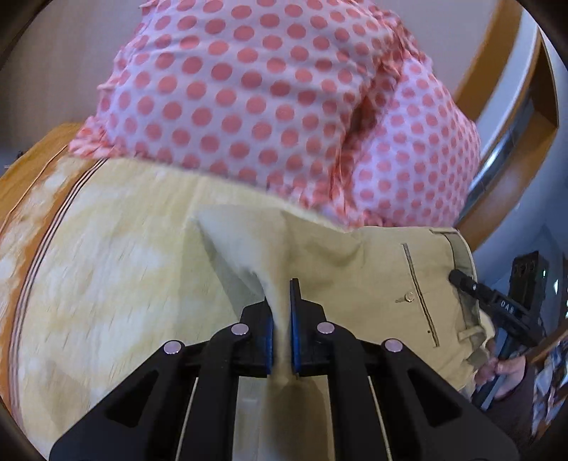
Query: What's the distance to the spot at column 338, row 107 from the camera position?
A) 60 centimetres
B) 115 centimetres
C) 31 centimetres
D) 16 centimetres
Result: C
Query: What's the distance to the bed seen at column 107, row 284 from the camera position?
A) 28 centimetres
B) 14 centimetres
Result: B
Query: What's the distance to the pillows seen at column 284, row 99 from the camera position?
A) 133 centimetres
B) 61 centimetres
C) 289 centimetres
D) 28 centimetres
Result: D
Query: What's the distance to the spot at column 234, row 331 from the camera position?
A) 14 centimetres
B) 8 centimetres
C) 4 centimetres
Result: B
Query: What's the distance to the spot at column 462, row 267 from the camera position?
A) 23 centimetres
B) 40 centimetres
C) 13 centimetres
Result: A
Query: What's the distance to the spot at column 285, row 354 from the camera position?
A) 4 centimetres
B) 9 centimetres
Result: B
